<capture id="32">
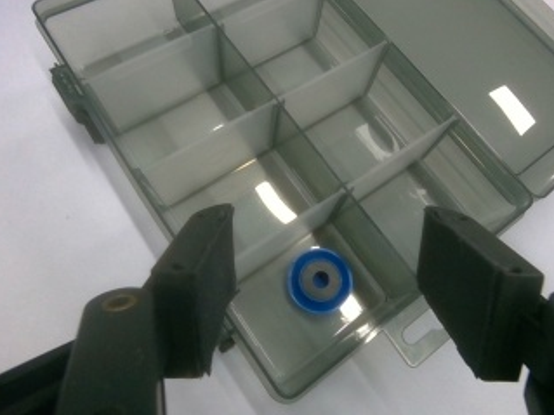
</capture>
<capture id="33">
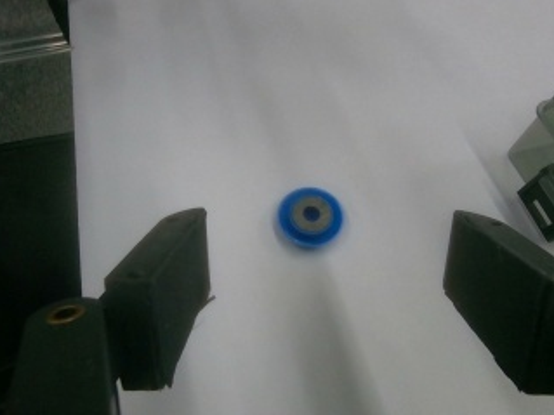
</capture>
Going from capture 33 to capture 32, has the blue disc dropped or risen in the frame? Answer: dropped
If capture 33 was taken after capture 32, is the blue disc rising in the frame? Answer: yes
